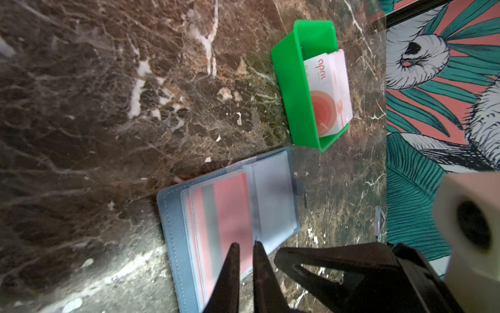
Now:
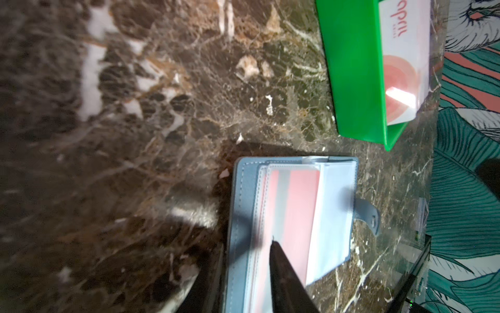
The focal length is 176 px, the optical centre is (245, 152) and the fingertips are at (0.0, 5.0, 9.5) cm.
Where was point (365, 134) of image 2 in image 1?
[308, 143]
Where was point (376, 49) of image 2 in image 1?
[305, 86]
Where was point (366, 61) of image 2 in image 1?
[301, 93]
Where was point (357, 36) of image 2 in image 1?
[295, 78]
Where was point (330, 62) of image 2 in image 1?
[283, 93]
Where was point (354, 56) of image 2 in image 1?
[295, 90]
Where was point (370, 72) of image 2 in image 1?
[304, 100]
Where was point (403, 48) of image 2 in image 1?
[325, 87]
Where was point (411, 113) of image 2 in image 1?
[336, 129]
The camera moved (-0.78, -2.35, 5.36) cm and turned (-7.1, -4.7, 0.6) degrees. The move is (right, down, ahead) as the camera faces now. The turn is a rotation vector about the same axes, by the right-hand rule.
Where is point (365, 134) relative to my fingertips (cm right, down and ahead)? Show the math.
Same point in image 1: (308, 143)
Lens distortion: small
Corrected for the turn = (308, 143) rotated by (7.1, 4.7, -0.6) degrees = (326, 119)
Parallax in x = 326 − 365 = -39 px
Pixels from centre = 326 − 245 = 81 px
Depth = (focal length × move right − pixels from centre × move ahead) / parallax = (176 × (-0.78) − 81 × 5.36) / (-39) = (-137.28 − 434.16) / (-39) = -571.44 / (-39) = 14.7 cm
Right of the camera ≈ 10.2 cm
Down from the camera ≈ -1.4 cm
From the fingertips = (right, down, depth) − fingertips = (10.2, -1.4, 14.7) − (0.0, 5.0, 9.5) = (10.2, -6.4, 5.2) cm
Between the fingers? no
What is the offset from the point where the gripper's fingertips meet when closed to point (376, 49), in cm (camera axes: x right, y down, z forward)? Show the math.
Same point in image 1: (305, 86)
Lens distortion: small
Corrected for the turn = (305, 86) rotated by (7.1, 4.7, -0.6) degrees = (325, 56)
Parallax in x = 325 − 376 = -51 px
Pixels from centre = 325 − 245 = 80 px
Depth = (focal length × move right − pixels from centre × move ahead) / parallax = (176 × (-0.78) − 80 × 5.36) / (-51) = (-137.28 − 428.8) / (-51) = -566.08 / (-51) = 11.1 cm
Right of the camera ≈ 8.4 cm
Down from the camera ≈ -6.1 cm
From the fingertips = (right, down, depth) − fingertips = (8.4, -6.1, 11.1) − (0.0, 5.0, 9.5) = (8.4, -11.1, 1.6) cm
Between the fingers? no
